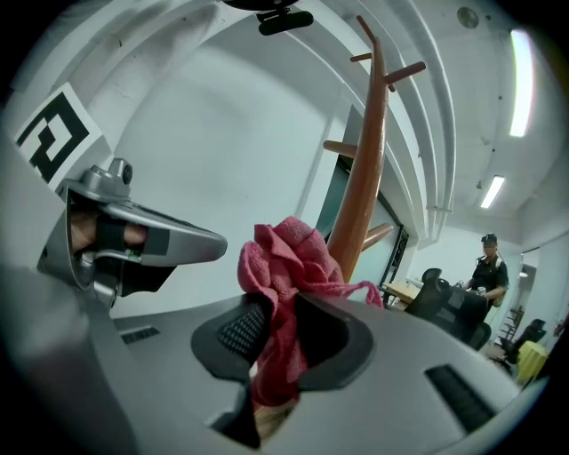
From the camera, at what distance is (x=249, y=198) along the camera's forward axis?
1.389 feet

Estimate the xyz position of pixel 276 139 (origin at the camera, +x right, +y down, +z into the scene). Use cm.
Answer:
(-2.7, -31.4, 43.3)

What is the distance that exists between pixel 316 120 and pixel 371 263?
182.4 centimetres

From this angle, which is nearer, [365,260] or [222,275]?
[222,275]

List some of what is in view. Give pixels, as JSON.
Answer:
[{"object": "pole", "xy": [366, 160]}, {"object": "cloth", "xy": [287, 267]}]

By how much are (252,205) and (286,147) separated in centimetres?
25.5

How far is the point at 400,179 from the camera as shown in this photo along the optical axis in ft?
3.252

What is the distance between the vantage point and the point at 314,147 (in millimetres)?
517

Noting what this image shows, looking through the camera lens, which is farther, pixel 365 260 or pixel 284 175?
pixel 365 260

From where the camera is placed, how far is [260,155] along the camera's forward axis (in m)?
0.417

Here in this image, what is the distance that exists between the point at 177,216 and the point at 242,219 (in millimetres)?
195

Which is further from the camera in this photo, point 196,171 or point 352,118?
point 352,118

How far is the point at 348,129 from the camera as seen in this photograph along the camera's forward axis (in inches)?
27.46

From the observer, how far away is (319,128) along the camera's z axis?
0.515 m

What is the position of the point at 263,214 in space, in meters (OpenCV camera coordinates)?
(-0.069, -0.040, 0.456)

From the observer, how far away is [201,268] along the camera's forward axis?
0.375m

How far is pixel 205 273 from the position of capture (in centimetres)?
38.4

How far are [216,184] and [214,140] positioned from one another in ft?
0.444
